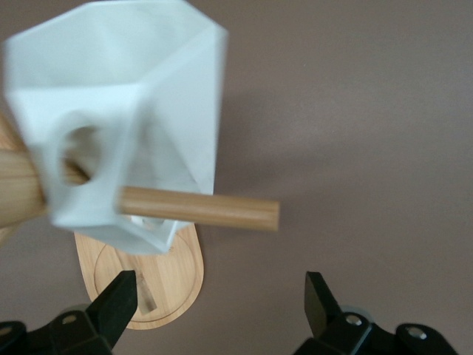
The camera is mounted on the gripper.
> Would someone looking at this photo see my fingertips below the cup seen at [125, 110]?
Yes.
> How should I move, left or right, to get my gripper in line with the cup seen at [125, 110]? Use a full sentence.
Relative to the gripper, the cup seen at [125, 110] is on the left.
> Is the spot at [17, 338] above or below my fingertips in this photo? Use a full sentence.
In the photo, the spot at [17, 338] is below the fingertips.
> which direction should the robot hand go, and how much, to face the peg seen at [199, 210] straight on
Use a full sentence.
Aiming the tool tip at the peg seen at [199, 210] without moving forward requires 0.3 cm left and 5.8 cm up.
